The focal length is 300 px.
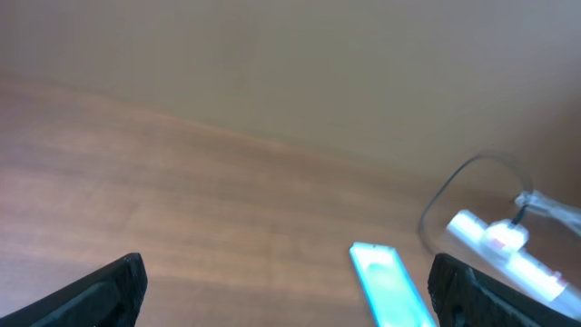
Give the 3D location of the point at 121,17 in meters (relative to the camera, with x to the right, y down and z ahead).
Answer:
(-0.293, -0.254, 0.503)

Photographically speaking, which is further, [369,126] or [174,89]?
[369,126]

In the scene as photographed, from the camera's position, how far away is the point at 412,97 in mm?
631

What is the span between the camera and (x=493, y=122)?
680 millimetres

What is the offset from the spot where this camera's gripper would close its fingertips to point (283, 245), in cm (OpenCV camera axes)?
(-0.8, 6.8, 27.4)

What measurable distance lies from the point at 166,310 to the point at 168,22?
18.53 inches

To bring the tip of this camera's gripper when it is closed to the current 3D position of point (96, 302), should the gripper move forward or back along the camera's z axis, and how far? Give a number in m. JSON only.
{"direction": "back", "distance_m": 0.024}

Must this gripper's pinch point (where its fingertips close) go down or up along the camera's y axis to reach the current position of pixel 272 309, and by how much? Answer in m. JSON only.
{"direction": "down", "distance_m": 0.108}

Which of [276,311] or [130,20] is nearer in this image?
[276,311]

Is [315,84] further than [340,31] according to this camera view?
Yes

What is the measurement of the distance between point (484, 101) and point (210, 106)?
0.60 metres

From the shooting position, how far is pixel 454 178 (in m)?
0.76

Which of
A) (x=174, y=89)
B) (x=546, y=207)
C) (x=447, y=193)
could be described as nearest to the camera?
(x=174, y=89)

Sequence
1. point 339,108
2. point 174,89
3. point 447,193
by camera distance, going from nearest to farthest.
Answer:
point 174,89 < point 339,108 < point 447,193

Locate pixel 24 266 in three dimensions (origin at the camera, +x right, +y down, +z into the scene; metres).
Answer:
(-0.225, 0.086, 0.246)

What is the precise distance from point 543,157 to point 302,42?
0.69 meters

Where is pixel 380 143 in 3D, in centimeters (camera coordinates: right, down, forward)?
(20.8, -5.0, 68.0)

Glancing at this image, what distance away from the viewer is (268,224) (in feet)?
1.29

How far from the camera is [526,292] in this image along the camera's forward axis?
44.9cm

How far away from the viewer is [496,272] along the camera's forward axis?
47.0 centimetres

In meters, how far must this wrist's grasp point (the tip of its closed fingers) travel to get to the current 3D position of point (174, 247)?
0.26

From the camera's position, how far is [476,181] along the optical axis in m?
0.77

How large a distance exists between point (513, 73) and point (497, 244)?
387mm

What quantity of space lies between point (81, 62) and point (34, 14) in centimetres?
9.0

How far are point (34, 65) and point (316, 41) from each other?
51.9cm

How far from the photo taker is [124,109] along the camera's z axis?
1.796ft

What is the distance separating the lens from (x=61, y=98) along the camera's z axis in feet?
1.67
